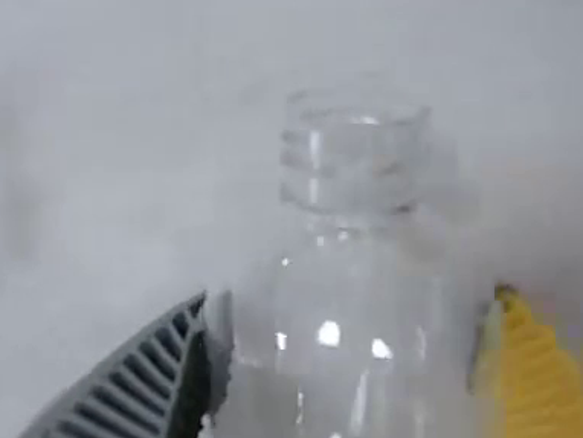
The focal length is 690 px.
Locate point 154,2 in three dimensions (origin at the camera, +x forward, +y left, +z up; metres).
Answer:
(0.107, 0.021, 0.034)

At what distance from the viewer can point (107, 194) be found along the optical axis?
0.122 meters

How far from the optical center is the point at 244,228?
0.123 m

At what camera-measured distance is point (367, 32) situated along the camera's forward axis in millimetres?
109

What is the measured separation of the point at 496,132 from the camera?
115mm

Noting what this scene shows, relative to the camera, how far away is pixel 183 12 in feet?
0.354

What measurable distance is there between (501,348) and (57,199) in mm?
79

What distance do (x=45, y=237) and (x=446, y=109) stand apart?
7.5 cm

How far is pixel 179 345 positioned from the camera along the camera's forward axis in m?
0.112

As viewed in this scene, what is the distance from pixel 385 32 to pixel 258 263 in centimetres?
4.4

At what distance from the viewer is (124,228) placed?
0.125 metres

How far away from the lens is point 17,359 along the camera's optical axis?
138 millimetres

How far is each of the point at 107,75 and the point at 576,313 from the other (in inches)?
3.76

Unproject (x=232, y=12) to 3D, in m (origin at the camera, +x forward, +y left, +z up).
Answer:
(0.108, 0.009, 0.032)

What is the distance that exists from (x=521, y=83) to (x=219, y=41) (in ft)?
0.162

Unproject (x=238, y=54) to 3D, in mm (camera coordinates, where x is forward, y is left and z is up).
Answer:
(110, 8, 26)

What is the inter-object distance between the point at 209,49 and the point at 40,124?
0.105 feet

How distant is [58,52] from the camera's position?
111 mm
